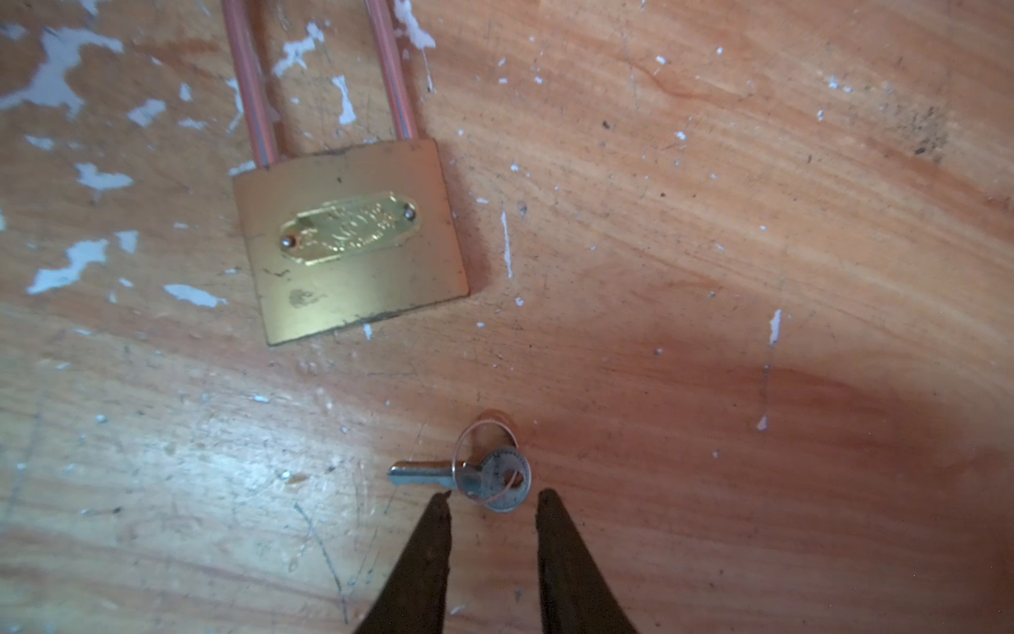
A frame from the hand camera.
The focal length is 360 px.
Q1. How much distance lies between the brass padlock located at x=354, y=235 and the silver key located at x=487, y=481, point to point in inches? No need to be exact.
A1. 3 in

